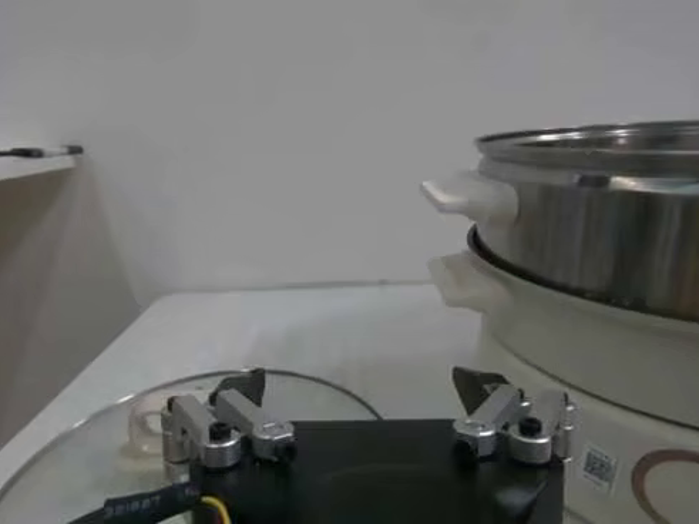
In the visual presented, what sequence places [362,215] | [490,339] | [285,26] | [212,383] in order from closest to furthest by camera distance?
[490,339] → [212,383] → [285,26] → [362,215]

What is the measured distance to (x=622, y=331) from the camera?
0.755 ft

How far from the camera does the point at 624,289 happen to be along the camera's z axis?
222 mm

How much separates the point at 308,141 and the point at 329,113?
46mm

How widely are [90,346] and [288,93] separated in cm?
49.7

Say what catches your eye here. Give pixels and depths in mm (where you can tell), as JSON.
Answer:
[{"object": "steamer", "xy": [645, 228], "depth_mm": 209}, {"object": "glass lid", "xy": [76, 459]}]

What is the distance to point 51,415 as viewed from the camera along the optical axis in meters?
0.407

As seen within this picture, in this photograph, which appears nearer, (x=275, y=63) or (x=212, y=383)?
(x=212, y=383)

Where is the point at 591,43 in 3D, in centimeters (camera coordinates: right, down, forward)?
(29.6, -26.7, 57.9)

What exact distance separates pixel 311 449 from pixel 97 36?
0.635 metres

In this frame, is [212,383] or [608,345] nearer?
[608,345]

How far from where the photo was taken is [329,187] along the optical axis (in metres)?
0.642

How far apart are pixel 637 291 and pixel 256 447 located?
0.597ft

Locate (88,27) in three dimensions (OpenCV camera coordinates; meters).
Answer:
(-0.333, -0.299, 0.585)

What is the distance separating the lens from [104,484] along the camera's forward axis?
1.049 ft

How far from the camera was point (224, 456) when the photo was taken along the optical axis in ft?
0.498

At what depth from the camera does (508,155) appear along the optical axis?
0.880ft

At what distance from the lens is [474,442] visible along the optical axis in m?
0.155
